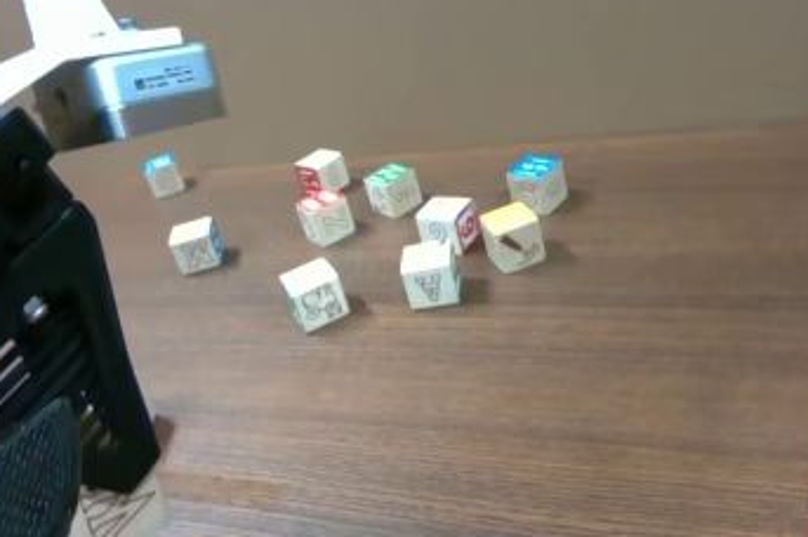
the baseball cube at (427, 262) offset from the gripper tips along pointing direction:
32 cm
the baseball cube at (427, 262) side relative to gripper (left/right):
Left
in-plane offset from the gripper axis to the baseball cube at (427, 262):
Left: 2 cm and down: 17 cm
